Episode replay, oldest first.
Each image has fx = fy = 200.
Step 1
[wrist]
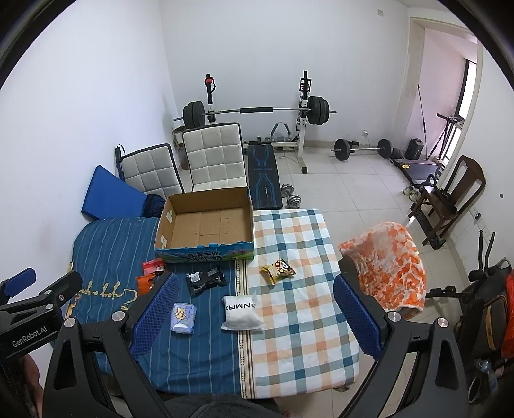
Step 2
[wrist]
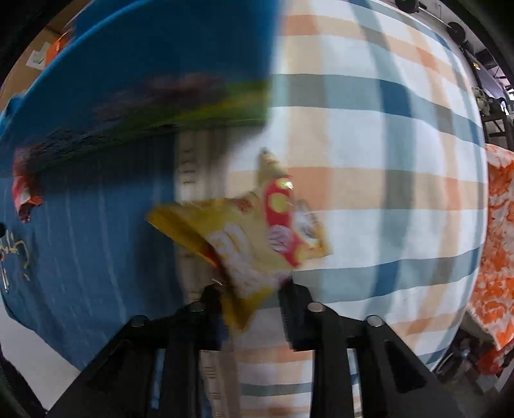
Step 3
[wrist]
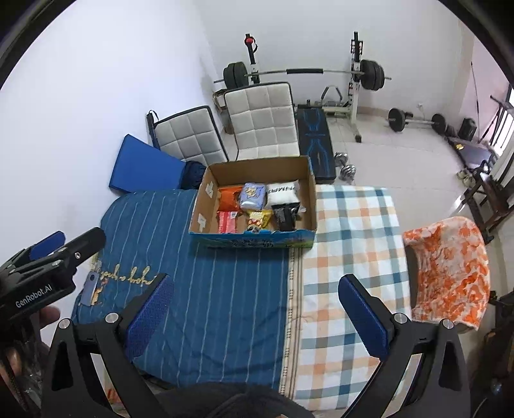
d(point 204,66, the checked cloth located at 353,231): 192.2 cm
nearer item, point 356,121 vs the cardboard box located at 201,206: the cardboard box located at 201,206
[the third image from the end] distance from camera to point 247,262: 67.0 cm
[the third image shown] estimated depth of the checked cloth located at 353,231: 51.3 cm
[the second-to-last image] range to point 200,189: 12.5 cm
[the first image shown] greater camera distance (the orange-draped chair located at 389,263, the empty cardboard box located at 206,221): the empty cardboard box
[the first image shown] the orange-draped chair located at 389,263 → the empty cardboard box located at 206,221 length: 74.8 cm
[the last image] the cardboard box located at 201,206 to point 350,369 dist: 59.3 cm
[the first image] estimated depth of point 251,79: 170.7 cm
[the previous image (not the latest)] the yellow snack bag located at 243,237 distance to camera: 10.1 cm
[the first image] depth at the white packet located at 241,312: 51.4 cm
